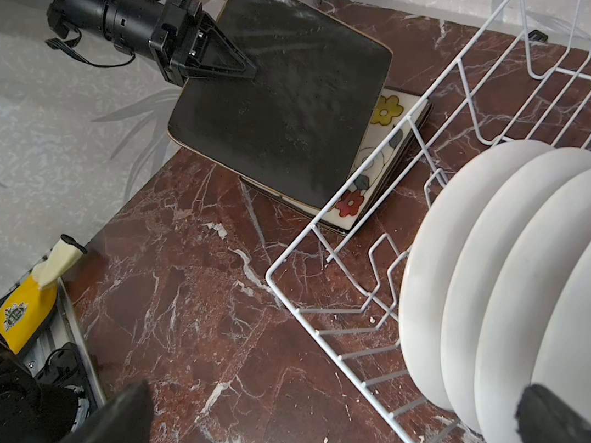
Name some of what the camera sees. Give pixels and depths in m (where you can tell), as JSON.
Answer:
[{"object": "square plate", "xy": [290, 108], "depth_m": 0.422}, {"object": "dish rack", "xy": [308, 319]}]

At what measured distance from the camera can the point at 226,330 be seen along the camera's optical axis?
477mm

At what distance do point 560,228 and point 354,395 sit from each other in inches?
10.06

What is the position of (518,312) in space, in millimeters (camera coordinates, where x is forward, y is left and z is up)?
(190, -118, -45)

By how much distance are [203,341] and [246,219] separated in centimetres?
16.0

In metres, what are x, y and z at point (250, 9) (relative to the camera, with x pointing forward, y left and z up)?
(0.416, 0.051, 0.230)

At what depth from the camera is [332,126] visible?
426 millimetres

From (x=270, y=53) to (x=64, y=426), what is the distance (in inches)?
18.64

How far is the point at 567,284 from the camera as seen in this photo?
175 mm

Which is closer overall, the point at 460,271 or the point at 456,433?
the point at 460,271

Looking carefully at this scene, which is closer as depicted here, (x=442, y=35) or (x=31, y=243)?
(x=442, y=35)

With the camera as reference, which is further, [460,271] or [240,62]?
[240,62]

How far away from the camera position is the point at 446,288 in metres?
0.218

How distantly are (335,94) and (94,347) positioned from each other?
1.526 ft

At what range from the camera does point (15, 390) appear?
42.2 centimetres

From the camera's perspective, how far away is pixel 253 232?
1.740 ft

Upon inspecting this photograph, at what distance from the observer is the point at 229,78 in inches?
16.28

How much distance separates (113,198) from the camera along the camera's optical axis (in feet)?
2.448
